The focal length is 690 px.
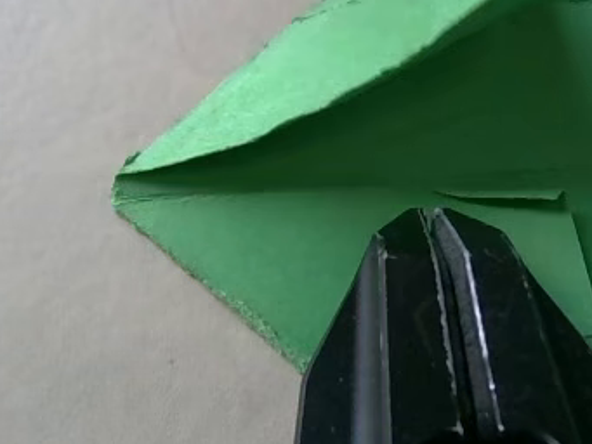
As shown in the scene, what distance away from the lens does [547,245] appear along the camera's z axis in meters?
0.096

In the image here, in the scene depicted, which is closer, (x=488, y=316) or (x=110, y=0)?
(x=488, y=316)

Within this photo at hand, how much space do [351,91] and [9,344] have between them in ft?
0.202

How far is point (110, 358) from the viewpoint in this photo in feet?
0.323

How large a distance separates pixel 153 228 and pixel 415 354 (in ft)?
0.179

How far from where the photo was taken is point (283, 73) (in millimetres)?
114

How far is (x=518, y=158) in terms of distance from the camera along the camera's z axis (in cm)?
10.3

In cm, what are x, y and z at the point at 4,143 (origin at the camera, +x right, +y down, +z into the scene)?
(-4.8, -1.3, 11.9)

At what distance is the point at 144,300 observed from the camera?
10.2cm

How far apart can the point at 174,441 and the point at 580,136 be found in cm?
7.5

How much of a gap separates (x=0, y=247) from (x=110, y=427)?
3.4 cm

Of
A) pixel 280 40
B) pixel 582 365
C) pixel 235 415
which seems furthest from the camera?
pixel 280 40

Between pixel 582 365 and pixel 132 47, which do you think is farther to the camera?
pixel 132 47

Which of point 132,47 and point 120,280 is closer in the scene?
point 120,280

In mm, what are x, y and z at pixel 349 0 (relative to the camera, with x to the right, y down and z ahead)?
(10, -41, 123)

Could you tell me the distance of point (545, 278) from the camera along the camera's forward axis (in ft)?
0.308

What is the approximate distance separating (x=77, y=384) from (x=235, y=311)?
2.3cm

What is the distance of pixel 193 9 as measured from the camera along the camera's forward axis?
13.4 centimetres

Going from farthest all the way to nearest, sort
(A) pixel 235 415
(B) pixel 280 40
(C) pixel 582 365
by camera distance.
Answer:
(B) pixel 280 40 > (A) pixel 235 415 > (C) pixel 582 365

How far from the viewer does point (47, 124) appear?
121mm

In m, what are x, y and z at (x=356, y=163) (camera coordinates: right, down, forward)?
(0.009, -0.009, 0.105)

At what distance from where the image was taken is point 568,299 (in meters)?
0.092
